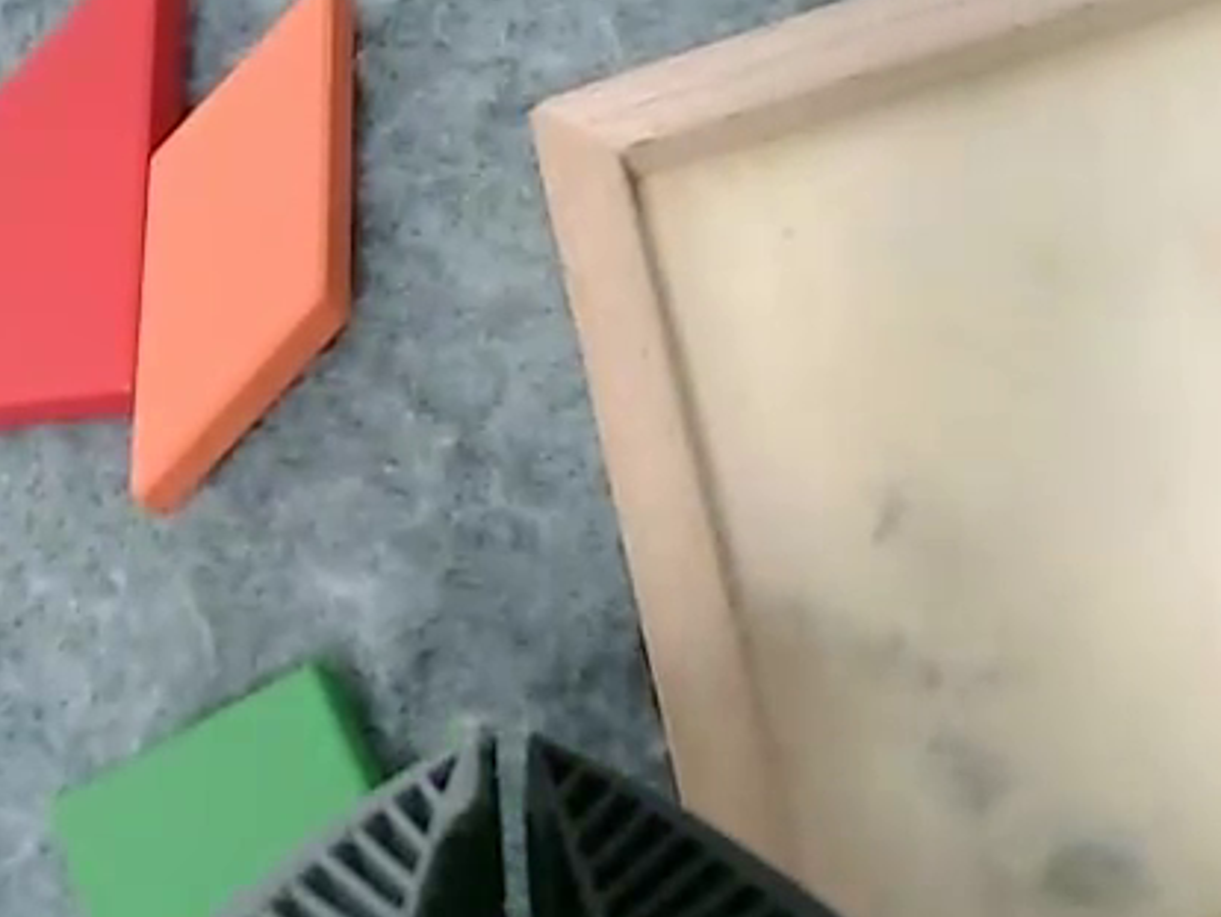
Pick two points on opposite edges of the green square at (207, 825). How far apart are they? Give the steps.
True span ≈ 3.7 cm
Edges: (73, 899), (374, 735)
Span in pixels = √((374 − 73)² + (899 − 735)²) = 343 px
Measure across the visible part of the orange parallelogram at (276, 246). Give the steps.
True span ≈ 2.7 cm
Edges: (144, 237), (353, 252)
Span in pixels = √((353 − 144)² + (252 − 237)²) = 210 px
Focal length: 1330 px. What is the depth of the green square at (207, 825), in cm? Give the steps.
Distance = focal length × true span ÷ span in pixels = 1330 × 3.7 ÷ 343 = 14.3 cm
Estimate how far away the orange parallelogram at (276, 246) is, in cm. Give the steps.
Distance = focal length × true span ÷ span in pixels = 1330 × 2.7 ÷ 210 = 17.1 cm
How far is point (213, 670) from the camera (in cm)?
15.8
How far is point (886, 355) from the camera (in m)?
0.151
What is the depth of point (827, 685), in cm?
14.4
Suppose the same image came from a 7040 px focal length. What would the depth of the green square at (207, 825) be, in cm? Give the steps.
Distance = focal length × true span ÷ span in pixels = 7040 × 3.7 ÷ 343 = 75.9 cm
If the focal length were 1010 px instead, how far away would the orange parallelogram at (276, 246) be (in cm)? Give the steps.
Distance = focal length × true span ÷ span in pixels = 1010 × 2.7 ÷ 210 = 13.0 cm
